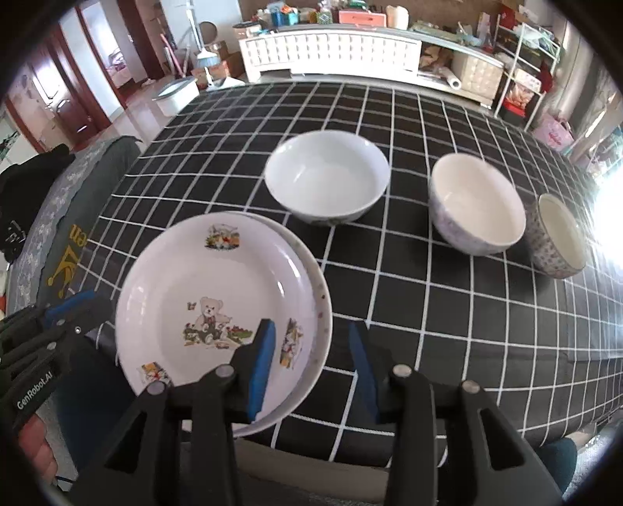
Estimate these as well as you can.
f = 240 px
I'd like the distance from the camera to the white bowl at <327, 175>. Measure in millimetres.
The depth is 238 millimetres.
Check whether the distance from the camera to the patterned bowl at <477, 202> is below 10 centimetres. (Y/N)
N.
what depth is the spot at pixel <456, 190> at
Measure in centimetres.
About 21.6 centimetres.
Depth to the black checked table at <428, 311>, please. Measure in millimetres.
Approximately 195 millimetres.
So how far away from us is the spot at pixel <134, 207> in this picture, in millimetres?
It's about 285 millimetres away.
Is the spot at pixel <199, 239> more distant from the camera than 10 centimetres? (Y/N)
Y.
